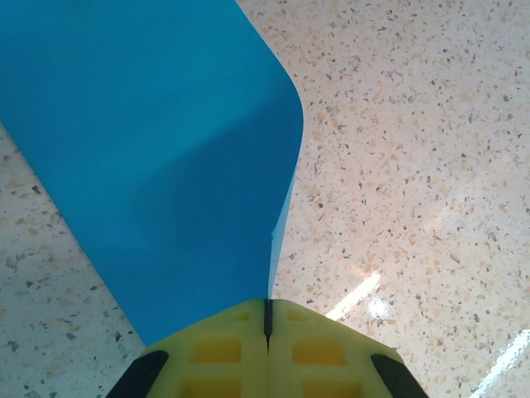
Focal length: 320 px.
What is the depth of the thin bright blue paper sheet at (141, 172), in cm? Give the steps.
Physical span ≈ 9.8 cm
Endpoints: (36, 172), (293, 172)
Span in the image = 293 − 36 = 257 px
Distance = focal length × physical span / span in the image = 320 × 9.8 / 257 = 12.2 cm
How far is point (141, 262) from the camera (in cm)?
11.9
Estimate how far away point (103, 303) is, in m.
0.116
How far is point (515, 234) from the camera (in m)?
0.167
